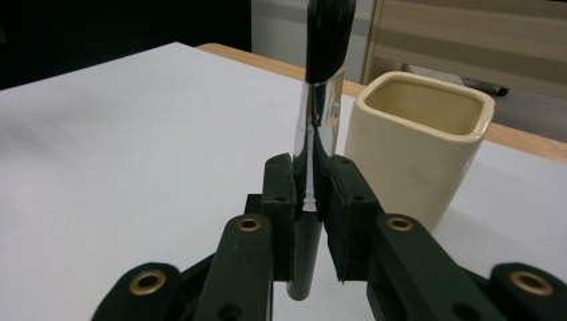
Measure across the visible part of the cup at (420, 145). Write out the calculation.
True size ≈ 7.6 cm
Edges: (352, 116), (467, 166)
Size in the image = sqrt((467 - 352)^2 + (166 - 116)^2) = 125 px
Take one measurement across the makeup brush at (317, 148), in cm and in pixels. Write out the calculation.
True size ≈ 1.1 cm
Edges: (294, 145), (334, 151)
Size in the image = sqrt((334 - 294)^2 + (151 - 145)^2) = 40 px
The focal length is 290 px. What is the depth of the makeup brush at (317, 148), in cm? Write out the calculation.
Distance from the camera = focal length * true size / size in the image = 290 * 1.1 / 40 = 8.0 cm
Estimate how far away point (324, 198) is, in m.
0.087
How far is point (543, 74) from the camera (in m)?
1.083
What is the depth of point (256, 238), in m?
0.063
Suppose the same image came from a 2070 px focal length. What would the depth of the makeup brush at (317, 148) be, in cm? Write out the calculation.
Distance from the camera = focal length * true size / size in the image = 2070 * 1.1 / 40 = 56.9 cm
